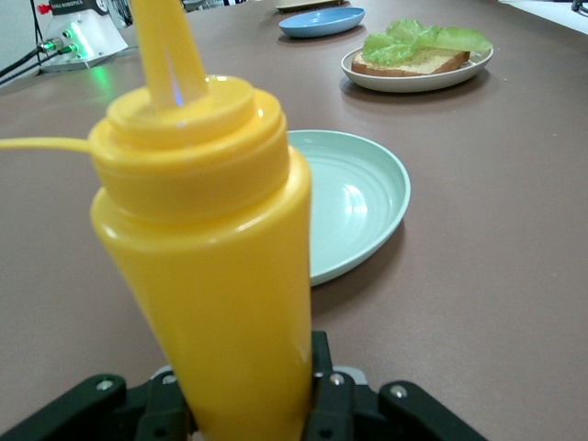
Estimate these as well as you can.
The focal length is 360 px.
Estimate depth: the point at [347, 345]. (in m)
0.189
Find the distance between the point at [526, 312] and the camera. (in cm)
18.8
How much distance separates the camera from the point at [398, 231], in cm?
25.4
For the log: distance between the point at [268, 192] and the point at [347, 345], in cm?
14.1
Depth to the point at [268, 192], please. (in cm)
7.3
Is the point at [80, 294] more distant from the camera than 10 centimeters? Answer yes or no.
yes
